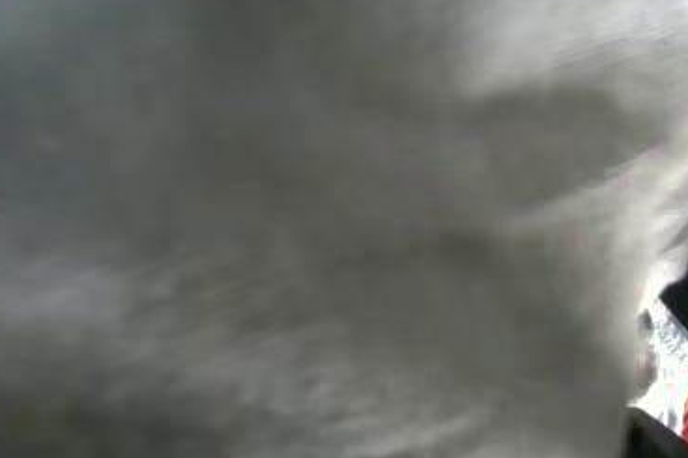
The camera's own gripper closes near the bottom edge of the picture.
The gap from the gripper tips to the cloth at (x=285, y=148) is around 2 inches.
